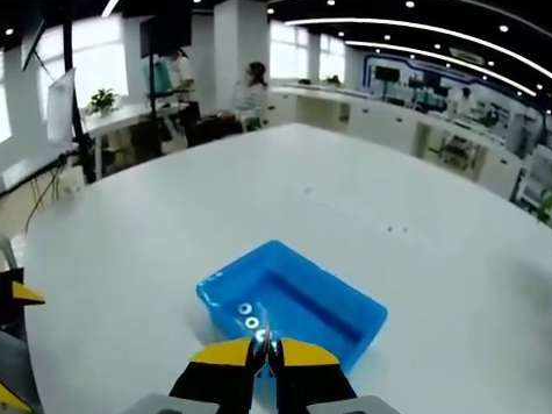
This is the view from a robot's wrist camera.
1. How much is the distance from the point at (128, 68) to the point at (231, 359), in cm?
465.6
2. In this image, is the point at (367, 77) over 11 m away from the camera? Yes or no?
no
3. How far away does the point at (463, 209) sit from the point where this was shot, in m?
0.506
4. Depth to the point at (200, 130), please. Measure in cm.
218.7
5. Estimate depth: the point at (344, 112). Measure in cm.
380.6
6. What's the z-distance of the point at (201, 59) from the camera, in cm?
389.7
